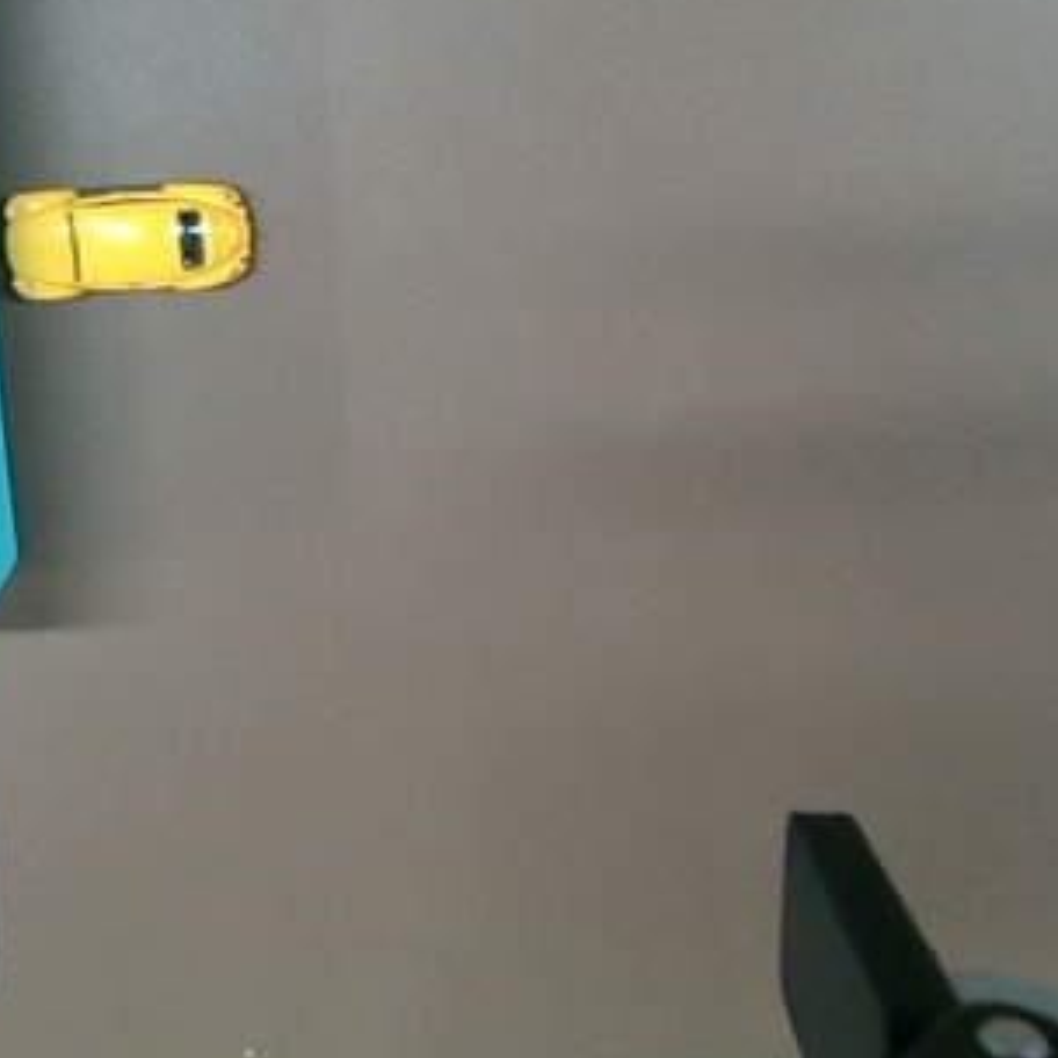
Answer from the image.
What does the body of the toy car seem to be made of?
Painted metal or hard plastic
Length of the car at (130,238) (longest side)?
around 106 mm
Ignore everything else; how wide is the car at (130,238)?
around 41 mm
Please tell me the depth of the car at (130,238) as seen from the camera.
around 568 mm
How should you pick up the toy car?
Grip it gently by its sides
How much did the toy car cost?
I can't tell the toy car's price from the photo.
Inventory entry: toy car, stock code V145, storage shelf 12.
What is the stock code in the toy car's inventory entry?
V145
